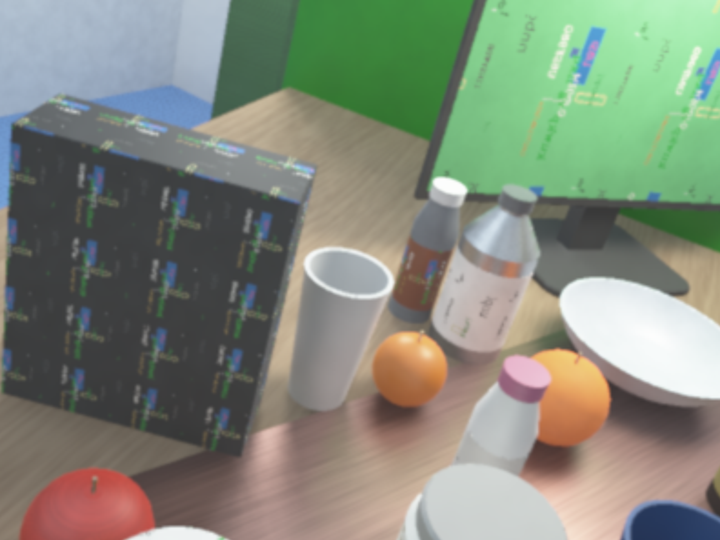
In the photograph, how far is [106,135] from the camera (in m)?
0.469

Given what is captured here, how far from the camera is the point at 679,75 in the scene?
0.858 metres

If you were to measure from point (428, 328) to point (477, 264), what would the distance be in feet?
0.348

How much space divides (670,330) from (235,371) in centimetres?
50.7

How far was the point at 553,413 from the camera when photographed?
61.2cm

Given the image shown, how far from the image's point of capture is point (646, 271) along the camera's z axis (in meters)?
0.962

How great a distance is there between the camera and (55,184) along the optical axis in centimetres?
46.9

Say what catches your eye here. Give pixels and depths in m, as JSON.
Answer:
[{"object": "monitor", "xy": [639, 64], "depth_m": 0.828}, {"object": "bowl", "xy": [653, 344], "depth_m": 0.821}]

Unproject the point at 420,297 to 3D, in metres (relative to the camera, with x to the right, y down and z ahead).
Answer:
(0.057, 0.025, 0.742)

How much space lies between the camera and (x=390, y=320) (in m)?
0.751

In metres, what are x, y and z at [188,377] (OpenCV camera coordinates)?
(-0.113, 0.070, 0.527)

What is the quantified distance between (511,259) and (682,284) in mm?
391

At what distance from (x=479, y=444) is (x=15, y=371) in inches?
12.30

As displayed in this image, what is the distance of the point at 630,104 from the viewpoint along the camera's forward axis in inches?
33.64

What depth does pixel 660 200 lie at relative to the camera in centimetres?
96.1
